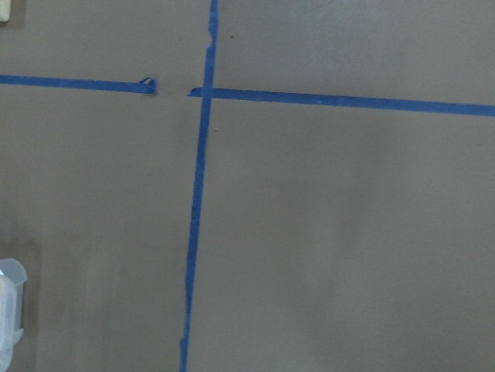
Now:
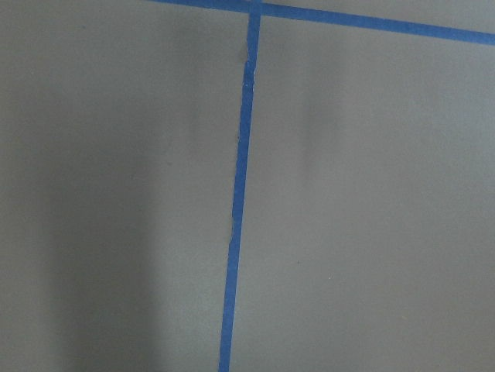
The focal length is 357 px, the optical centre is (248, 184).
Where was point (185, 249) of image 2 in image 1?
out of view
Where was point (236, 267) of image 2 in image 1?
out of view
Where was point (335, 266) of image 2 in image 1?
out of view
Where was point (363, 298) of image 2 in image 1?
out of view
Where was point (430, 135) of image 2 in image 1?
out of view
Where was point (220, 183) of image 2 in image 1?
out of view
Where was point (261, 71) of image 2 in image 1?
out of view
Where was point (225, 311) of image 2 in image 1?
out of view
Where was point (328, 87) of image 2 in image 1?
out of view
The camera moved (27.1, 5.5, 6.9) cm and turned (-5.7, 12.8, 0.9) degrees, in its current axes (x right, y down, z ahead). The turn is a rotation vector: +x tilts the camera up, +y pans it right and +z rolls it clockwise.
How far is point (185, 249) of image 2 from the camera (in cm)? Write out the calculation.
Match in image 1: out of view, so can't triangulate
Depth: about 32.3 cm
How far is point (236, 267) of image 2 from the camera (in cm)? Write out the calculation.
Match in image 1: out of view, so can't triangulate
Depth: about 33.0 cm
